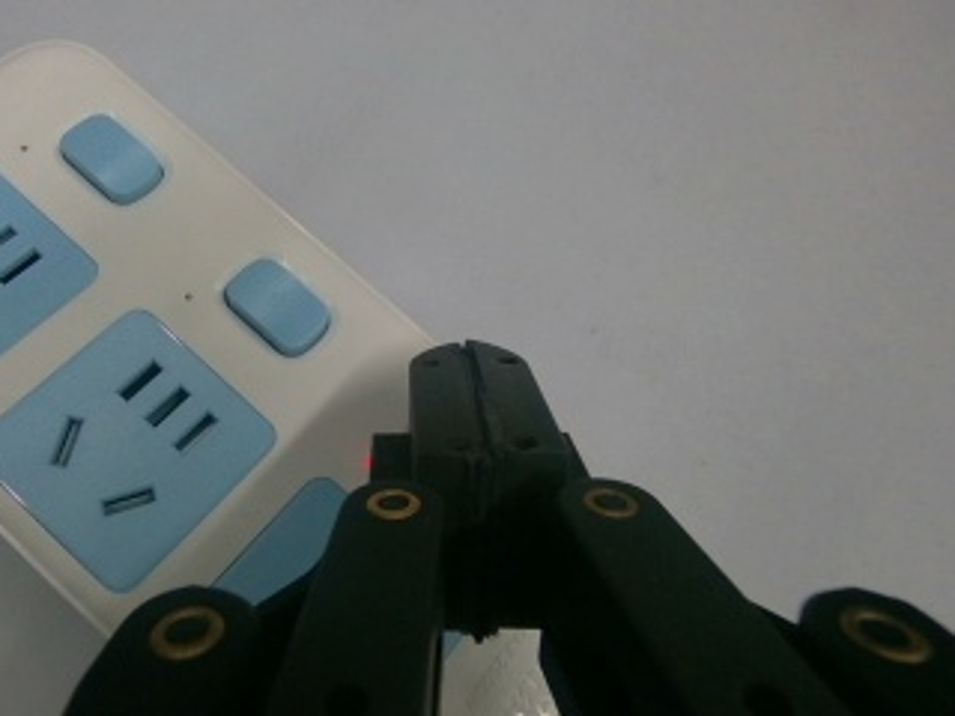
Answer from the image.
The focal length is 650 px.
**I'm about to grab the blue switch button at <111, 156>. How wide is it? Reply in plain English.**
Somewhere near 0.012 meters.

